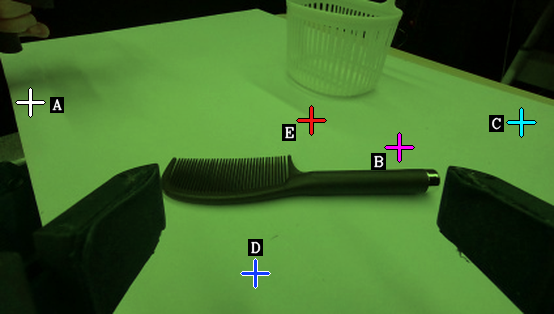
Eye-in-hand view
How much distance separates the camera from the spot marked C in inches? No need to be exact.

I'd estimate 13 inches.

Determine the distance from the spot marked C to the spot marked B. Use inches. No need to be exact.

About 6 inches.

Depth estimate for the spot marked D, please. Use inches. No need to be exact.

Looks like 7 inches.

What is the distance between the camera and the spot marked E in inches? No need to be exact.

It's 12 inches away.

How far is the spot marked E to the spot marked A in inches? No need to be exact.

Straight line: 13 inches.

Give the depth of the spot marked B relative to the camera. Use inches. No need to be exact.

Roughly 11 inches from the viewpoint.

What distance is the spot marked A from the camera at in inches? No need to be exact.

Estimated at 13 inches.

